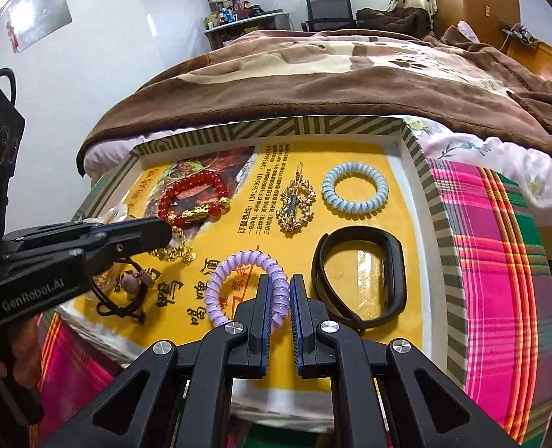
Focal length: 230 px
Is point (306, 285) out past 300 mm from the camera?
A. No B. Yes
A

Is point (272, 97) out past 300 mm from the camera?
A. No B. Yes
B

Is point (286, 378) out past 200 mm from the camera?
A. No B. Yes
A

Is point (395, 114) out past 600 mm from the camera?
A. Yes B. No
B

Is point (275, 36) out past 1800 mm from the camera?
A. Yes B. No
B

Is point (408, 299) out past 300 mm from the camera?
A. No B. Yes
A

